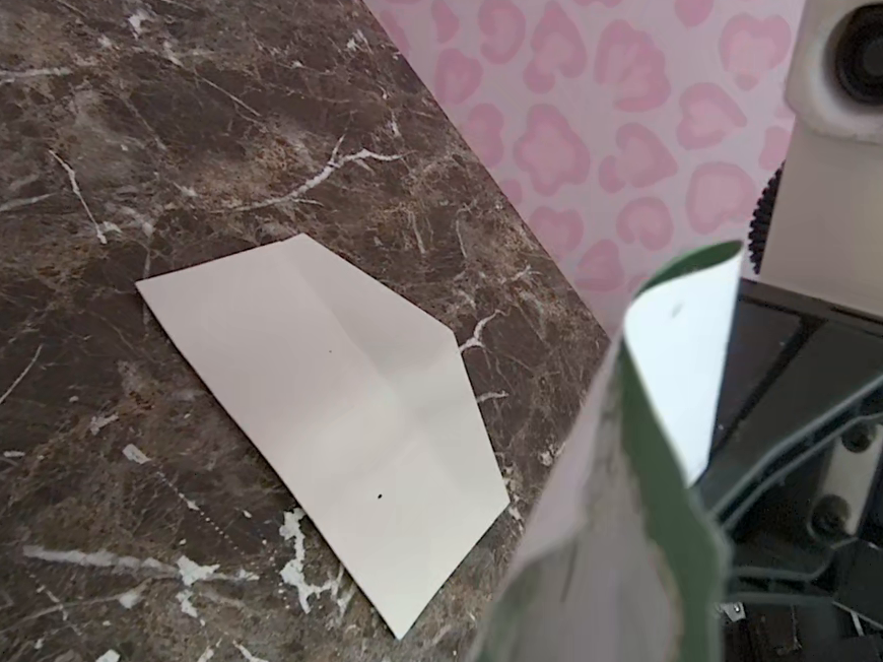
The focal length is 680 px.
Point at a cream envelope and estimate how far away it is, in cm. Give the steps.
Location: (325, 359)
Edges: (248, 252), (471, 548)
Size in the image = √((471 − 248)² + (548 − 252)²) = 371 px
Physical size ≈ 21.7 cm
Depth = focal length × physical size / size in the image = 680 × 21.7 / 371 = 39.8 cm
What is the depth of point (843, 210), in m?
0.175
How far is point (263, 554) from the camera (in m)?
0.330
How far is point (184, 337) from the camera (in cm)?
35.5
